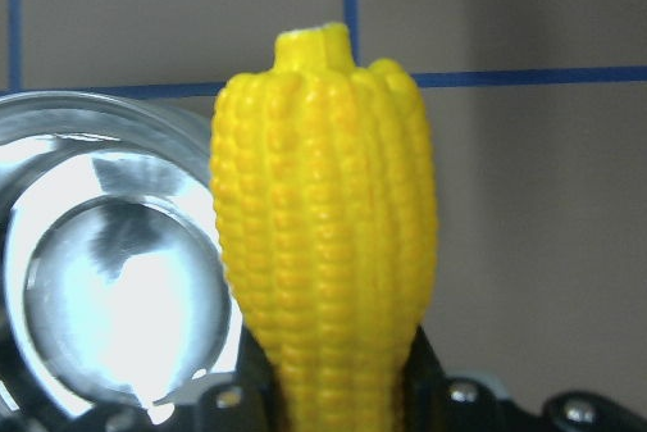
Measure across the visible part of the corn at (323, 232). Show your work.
Physical size: about 4.7 cm
Edge pixels: (220, 242), (436, 222)
Size in the image = sqrt((436 - 220)^2 + (242 - 222)^2) = 217 px
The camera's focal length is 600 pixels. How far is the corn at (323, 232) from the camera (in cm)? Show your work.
Distance from the camera = focal length * physical size / size in the image = 600 * 4.7 / 217 = 13.0 cm
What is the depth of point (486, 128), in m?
0.398
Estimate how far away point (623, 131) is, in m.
0.389
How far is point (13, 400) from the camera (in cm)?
36.1
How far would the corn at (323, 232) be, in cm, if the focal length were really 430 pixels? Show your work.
Distance from the camera = focal length * physical size / size in the image = 430 * 4.7 / 217 = 9.3 cm
